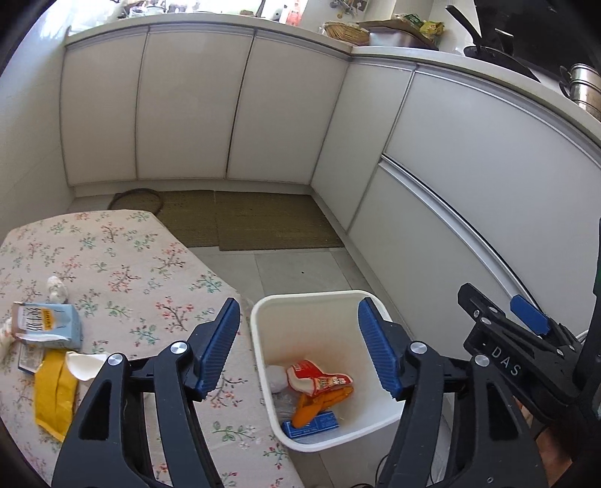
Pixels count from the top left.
Q1. Kindly provide the distance between the floral table at (124,270) and the orange wrapper at (319,405). Give it in cm. Return JSON.
A1. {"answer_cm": 42.0}

Q2. From this vantage point, how far off is the blue box at (312,424)? Give it in cm. Return JSON.
A2. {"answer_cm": 35.2}

Q3. whats closer to the camera pixel (384,143) or the floral table at (124,270)
Return JSON.
A3. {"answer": "floral table at (124,270)"}

Q4. Distance of pixel (440,200) from the lens? Give it in cm. Return JSON.
A4. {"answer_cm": 46.5}

